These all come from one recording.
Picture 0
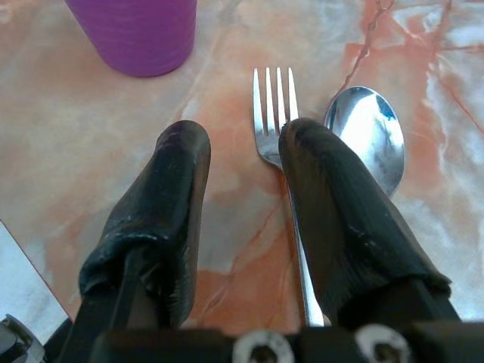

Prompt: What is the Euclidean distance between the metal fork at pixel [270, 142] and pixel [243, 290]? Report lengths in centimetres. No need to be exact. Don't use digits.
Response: seven centimetres

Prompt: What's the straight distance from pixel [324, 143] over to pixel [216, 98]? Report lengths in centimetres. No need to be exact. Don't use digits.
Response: ten centimetres

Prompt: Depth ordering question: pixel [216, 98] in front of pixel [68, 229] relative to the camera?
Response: nope

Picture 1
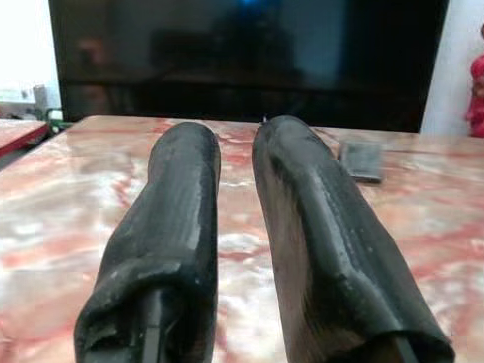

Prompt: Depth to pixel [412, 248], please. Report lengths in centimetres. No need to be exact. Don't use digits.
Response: forty-two centimetres

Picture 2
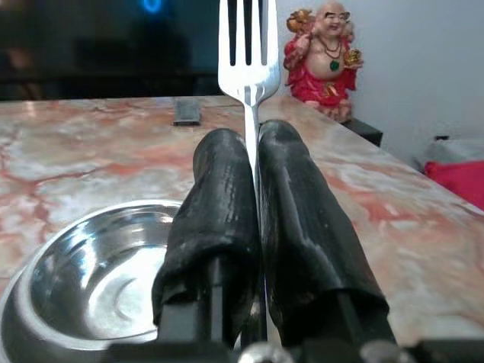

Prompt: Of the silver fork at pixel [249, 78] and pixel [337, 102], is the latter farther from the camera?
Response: yep

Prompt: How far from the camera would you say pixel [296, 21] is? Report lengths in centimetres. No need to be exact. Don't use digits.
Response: one hundred sixteen centimetres

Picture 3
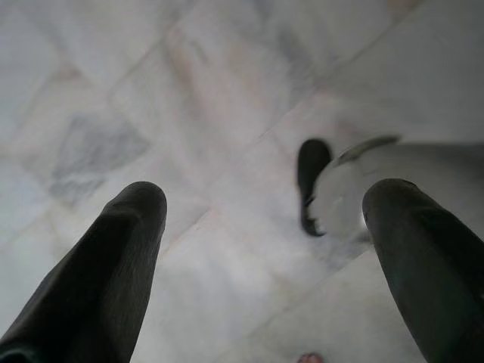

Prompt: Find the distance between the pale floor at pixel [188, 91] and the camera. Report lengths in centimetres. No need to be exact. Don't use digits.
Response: sixty centimetres

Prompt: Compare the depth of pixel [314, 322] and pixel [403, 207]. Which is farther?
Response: pixel [314, 322]

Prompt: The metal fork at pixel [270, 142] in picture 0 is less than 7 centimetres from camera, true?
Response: nope

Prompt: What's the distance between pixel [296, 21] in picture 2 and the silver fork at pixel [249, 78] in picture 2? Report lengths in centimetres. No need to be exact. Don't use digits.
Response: one hundred twenty centimetres

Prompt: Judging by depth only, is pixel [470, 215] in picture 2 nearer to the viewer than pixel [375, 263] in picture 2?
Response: nope

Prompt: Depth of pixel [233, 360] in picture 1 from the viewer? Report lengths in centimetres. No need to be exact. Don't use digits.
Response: twenty-seven centimetres

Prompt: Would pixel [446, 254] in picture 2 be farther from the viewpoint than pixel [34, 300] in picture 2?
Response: yep

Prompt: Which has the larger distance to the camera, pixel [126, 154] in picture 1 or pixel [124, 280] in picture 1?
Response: pixel [126, 154] in picture 1

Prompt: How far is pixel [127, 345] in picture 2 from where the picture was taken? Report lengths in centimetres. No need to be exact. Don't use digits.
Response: five centimetres

